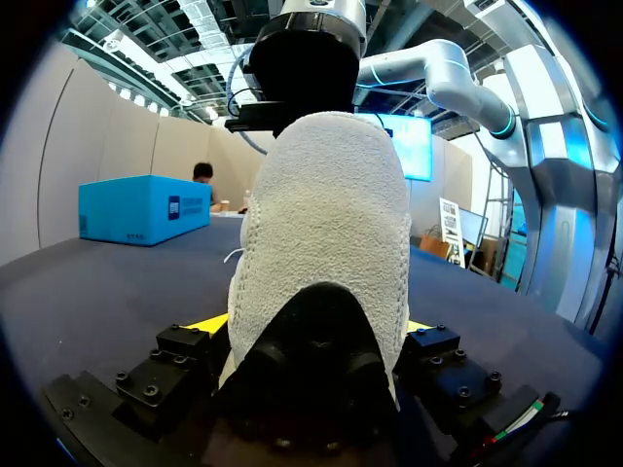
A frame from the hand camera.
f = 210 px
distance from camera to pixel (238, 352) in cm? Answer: ~7.6 centimeters
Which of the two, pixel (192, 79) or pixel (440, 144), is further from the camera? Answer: pixel (192, 79)
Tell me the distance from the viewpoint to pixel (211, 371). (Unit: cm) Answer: ~7.5 centimeters
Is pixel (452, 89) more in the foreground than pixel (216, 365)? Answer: no
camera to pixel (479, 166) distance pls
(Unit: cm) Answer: ~217.6 centimeters
